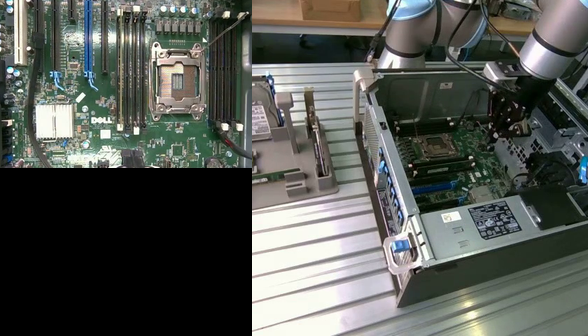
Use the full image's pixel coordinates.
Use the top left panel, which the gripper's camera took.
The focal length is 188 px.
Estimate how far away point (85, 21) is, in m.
0.233
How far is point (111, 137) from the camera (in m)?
0.246
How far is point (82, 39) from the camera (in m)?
0.241
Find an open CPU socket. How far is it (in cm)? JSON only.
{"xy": [178, 79], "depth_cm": 24.9}
